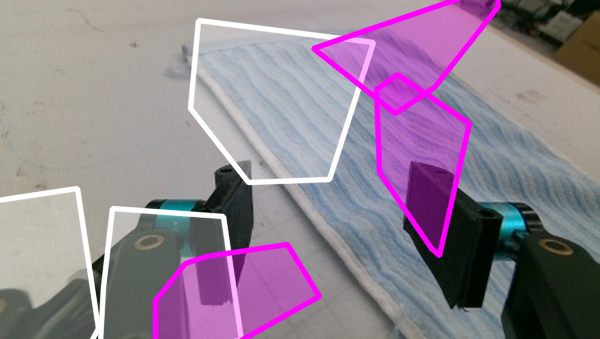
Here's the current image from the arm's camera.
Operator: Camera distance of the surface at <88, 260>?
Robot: 13.7 centimeters
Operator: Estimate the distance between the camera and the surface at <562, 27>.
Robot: 255.4 centimeters
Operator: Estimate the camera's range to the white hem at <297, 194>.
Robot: 18.8 centimeters
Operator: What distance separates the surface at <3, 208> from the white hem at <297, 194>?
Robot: 14.5 centimeters
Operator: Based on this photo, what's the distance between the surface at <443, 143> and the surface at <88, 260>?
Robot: 25.4 centimeters
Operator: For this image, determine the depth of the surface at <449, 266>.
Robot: 7.8 centimeters
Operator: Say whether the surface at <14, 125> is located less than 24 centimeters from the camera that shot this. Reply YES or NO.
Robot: YES
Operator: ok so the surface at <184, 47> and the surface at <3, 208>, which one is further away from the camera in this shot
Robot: the surface at <184, 47>
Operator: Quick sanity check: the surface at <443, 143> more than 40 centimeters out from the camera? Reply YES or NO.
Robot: NO
